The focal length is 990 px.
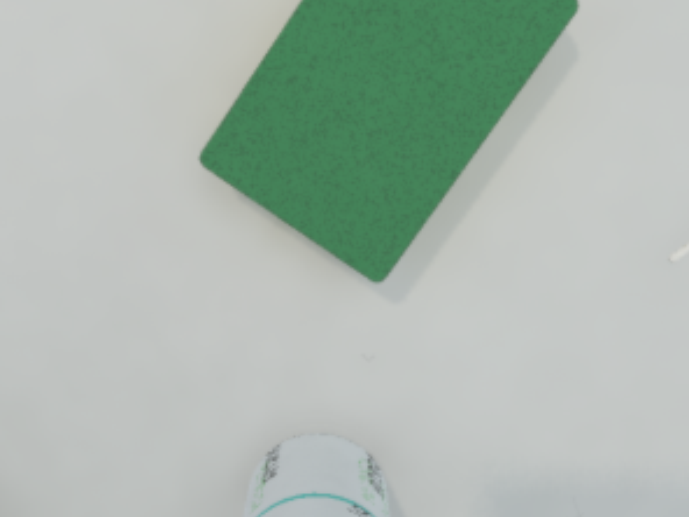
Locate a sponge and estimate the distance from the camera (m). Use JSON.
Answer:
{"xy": [389, 75], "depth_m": 0.311}

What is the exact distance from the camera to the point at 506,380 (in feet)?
1.23

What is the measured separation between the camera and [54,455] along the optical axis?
0.38 m

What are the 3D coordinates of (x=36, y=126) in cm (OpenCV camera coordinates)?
(-10.7, -4.5, 35.4)

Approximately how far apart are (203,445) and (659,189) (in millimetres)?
195

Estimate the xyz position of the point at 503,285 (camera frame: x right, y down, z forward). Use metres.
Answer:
(0.059, 0.010, 0.366)

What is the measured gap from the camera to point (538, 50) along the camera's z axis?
1.018 ft

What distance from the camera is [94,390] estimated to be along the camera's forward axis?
0.37 meters

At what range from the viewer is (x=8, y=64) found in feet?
1.15

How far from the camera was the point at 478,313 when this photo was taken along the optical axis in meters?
0.37

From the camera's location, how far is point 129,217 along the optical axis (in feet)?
1.18

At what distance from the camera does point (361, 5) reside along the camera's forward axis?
0.31 meters

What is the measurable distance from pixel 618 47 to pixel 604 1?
17 millimetres
